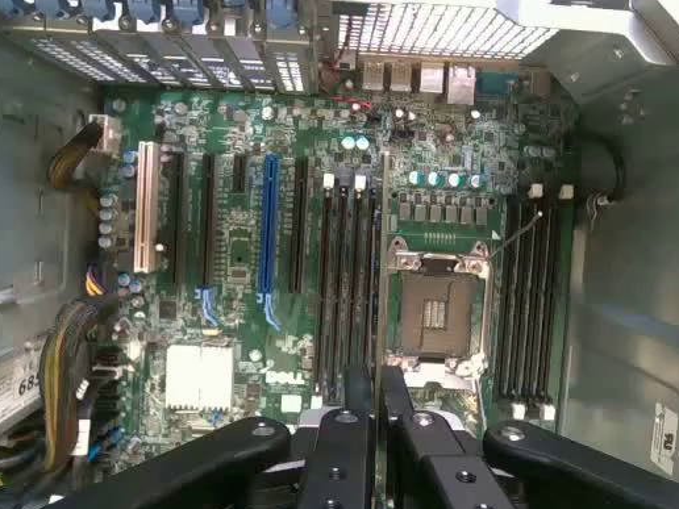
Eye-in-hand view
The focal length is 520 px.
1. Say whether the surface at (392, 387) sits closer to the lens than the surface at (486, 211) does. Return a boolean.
true
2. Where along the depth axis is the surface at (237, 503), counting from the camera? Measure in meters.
0.098 metres, roughly.
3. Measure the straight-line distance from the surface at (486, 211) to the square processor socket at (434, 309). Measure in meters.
About 0.075 metres.
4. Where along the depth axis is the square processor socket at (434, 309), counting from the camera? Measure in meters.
That's 0.355 metres.
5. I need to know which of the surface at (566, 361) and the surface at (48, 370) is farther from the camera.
The surface at (566, 361) is further away.
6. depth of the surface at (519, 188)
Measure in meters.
About 0.350 metres from the camera.
